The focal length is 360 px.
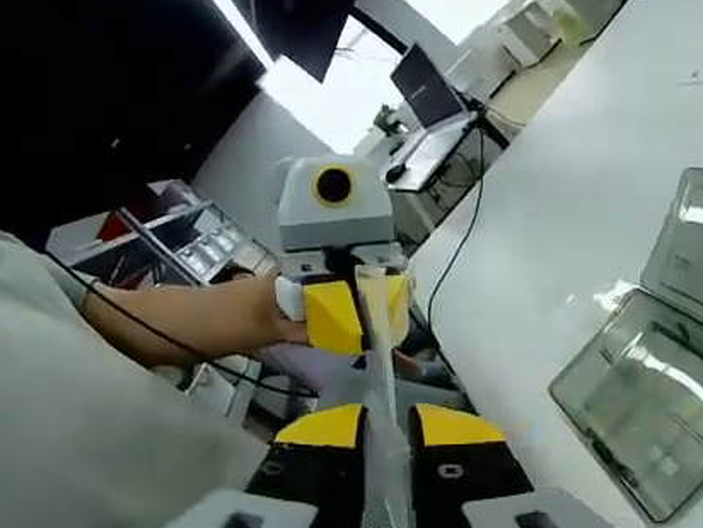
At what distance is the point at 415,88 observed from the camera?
976 millimetres

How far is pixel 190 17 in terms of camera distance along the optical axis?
213.8cm

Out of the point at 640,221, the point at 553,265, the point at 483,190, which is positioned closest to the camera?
the point at 640,221

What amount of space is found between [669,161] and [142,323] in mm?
649

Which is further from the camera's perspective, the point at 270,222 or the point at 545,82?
the point at 270,222

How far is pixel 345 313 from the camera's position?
15.5 cm

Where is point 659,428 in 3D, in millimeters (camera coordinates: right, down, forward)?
(227, 129, 174)

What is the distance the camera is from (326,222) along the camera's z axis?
0.774 feet

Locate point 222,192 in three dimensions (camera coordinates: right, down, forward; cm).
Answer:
(-161.2, -87.2, 421.3)

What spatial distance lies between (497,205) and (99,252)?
190.9 cm

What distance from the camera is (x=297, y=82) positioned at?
12.535 ft

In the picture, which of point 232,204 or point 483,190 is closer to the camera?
point 483,190

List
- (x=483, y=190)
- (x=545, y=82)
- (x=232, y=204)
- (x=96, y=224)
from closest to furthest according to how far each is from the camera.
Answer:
(x=483, y=190), (x=96, y=224), (x=545, y=82), (x=232, y=204)

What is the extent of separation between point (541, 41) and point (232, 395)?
4823 mm

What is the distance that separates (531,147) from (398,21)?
4.192 m

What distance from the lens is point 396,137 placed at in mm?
2694

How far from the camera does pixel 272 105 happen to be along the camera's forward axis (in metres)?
3.901

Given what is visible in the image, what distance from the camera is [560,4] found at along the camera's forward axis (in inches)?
100.32

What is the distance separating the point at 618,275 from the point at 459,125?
0.683m

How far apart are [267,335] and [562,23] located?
4.300 m

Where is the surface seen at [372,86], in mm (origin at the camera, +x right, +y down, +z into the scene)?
(225, -2045, 3789)

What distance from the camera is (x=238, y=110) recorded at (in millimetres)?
3916

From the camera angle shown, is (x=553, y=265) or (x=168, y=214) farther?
(x=168, y=214)
